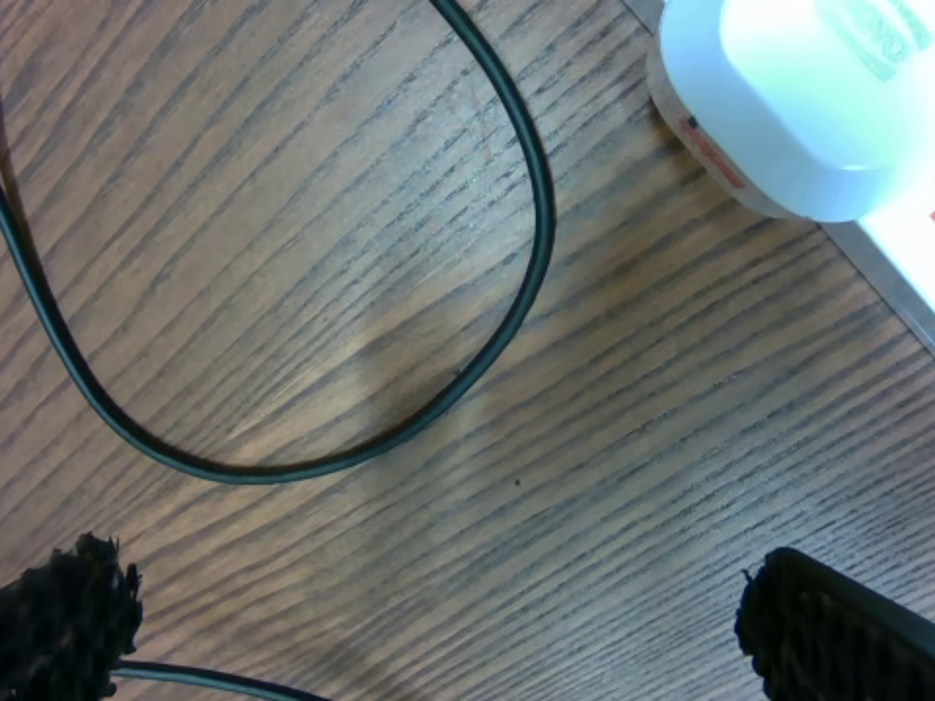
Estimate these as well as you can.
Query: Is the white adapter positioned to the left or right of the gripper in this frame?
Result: right
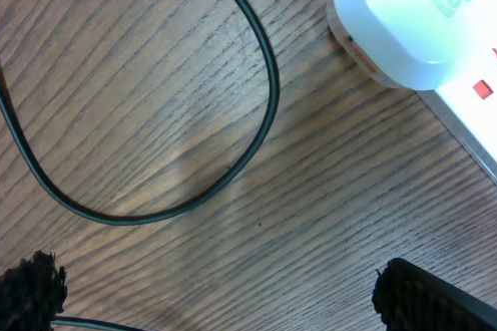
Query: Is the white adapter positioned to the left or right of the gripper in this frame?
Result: right
